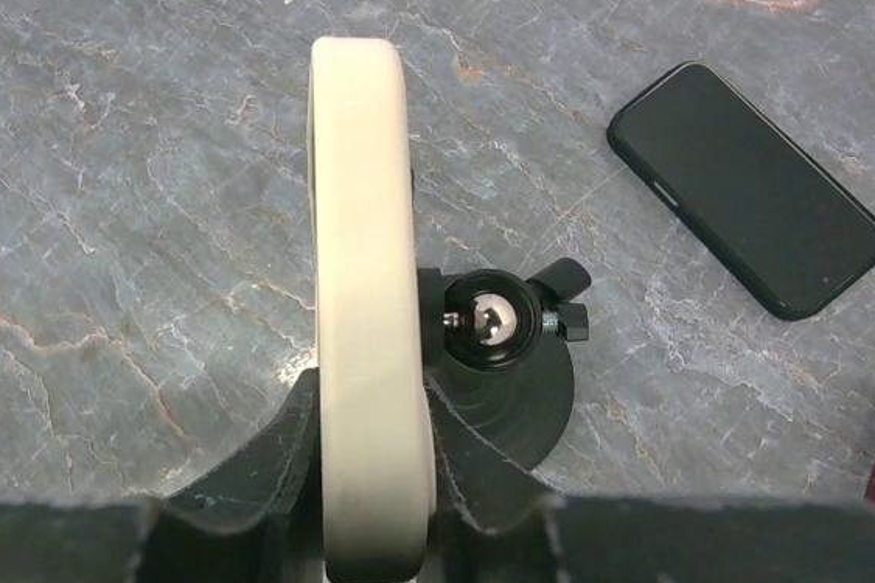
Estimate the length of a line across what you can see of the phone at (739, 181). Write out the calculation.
True size ≈ 15.0 cm
Edge pixels: (647, 89), (846, 288)
Apparent size = √((846 - 647)² + (288 - 89)²) = 281 px
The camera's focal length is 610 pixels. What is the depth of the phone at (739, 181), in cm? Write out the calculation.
Distance = focal length · true size / apparent size = 610 · 15.0 / 281 = 32.6 cm
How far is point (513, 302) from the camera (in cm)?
26.4
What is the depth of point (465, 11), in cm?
38.0
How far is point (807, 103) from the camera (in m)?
0.355
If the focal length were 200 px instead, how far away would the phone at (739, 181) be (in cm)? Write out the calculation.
Distance = focal length · true size / apparent size = 200 · 15.0 / 281 = 10.7 cm
